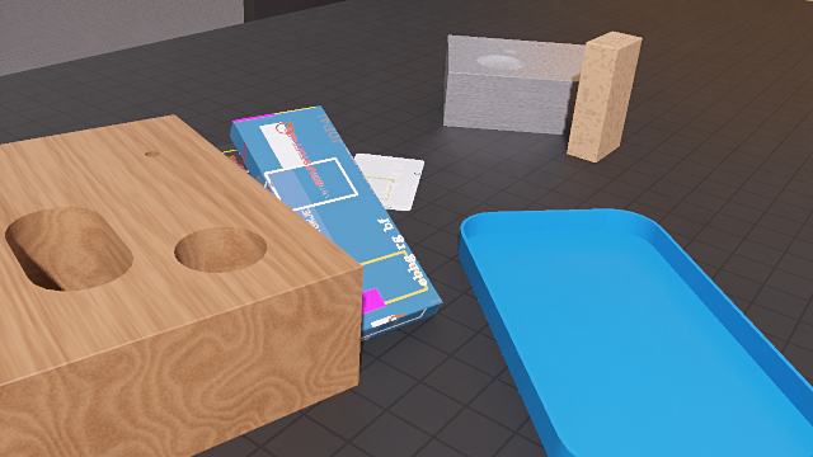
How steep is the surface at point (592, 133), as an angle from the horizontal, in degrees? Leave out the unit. 90
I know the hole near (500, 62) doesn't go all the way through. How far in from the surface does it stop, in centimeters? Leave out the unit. 0.4
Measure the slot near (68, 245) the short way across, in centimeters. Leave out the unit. 4.2
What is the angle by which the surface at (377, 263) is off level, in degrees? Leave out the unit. 27
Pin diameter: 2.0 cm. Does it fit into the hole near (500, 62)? yes
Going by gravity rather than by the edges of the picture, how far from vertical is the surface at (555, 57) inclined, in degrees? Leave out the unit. 90
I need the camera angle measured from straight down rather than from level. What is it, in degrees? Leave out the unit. 61
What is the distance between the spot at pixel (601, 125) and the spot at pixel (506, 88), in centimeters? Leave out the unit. 9.2
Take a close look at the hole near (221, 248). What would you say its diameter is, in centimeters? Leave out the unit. 4.0
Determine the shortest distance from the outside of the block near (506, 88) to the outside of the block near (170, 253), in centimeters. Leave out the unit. 25.5
